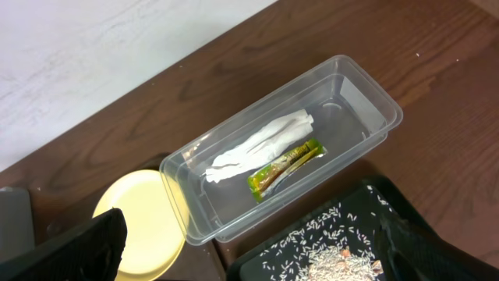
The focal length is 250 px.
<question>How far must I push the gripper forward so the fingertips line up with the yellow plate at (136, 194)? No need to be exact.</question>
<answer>31 centimeters.</answer>
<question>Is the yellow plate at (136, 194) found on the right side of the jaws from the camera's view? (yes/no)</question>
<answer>No.</answer>
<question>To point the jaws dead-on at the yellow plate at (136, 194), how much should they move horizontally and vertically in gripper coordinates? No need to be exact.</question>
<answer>Left by 21 centimeters and down by 22 centimeters.</answer>
